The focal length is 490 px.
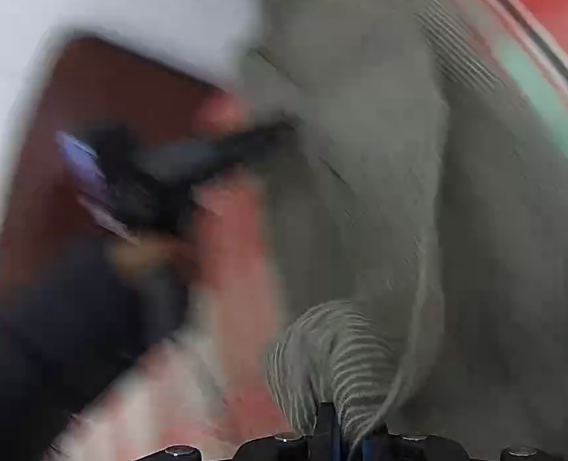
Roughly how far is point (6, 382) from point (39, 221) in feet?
1.790

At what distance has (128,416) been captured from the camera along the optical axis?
71.1 cm

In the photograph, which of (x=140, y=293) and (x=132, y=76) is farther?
(x=132, y=76)

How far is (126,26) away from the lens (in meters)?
0.565

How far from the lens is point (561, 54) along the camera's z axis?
266 millimetres

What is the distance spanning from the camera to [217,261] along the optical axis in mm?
563

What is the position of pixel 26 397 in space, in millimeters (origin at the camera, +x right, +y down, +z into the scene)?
(-219, 130, 359)

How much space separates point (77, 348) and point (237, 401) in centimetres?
17.6

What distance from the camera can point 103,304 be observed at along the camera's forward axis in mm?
372

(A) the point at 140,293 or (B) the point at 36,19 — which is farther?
(B) the point at 36,19

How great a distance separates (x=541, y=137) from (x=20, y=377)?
42.3 centimetres

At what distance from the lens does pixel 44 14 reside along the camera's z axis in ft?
1.718

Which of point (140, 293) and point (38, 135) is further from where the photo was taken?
point (38, 135)

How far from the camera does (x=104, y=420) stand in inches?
31.61

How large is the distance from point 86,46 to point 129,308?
374 mm

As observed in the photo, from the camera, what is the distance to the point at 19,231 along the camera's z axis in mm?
852

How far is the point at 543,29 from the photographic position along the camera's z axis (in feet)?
0.920

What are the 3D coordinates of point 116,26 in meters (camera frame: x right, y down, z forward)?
(-0.212, -0.257, 0.561)

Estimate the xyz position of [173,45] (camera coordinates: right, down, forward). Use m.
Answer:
(-0.145, -0.239, 0.599)

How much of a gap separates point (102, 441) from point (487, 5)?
34.31 inches

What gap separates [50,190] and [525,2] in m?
0.737
